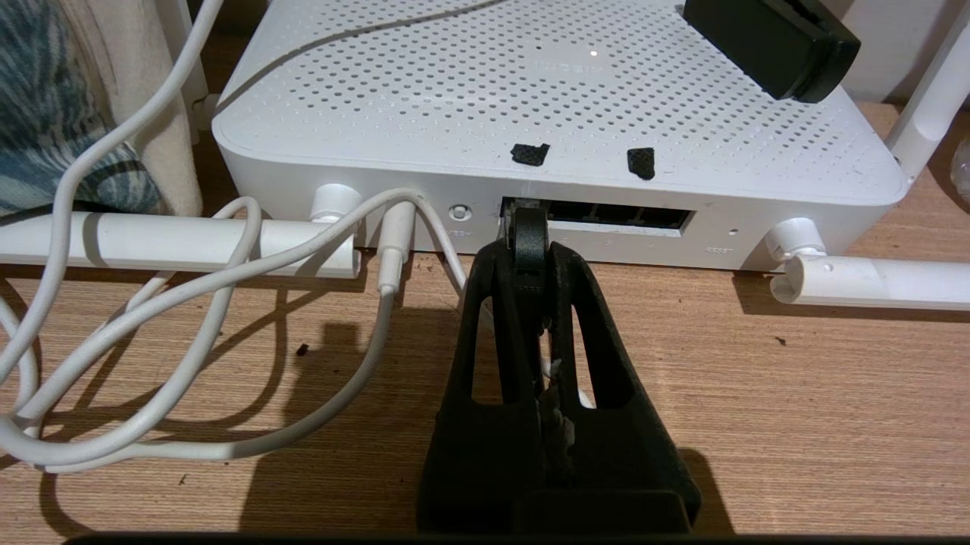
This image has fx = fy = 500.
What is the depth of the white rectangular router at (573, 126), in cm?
14.8
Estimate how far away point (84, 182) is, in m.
0.121
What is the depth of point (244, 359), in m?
0.132
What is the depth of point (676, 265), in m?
0.160
